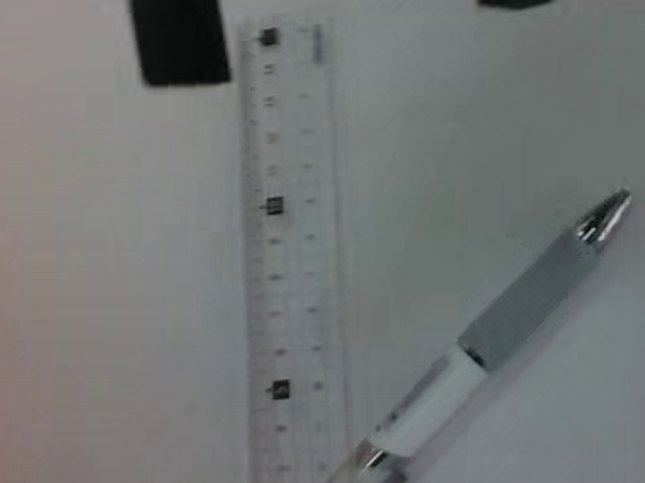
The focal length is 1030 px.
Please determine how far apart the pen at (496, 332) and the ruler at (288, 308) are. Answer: 5.9 cm
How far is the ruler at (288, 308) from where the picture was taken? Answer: 28.7 cm
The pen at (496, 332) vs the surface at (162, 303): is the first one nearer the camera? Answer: yes
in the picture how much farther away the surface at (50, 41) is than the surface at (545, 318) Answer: 6.4 cm
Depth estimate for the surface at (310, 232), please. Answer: 28.8 cm
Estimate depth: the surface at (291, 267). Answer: 28.9 cm
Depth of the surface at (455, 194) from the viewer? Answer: 27.8 cm
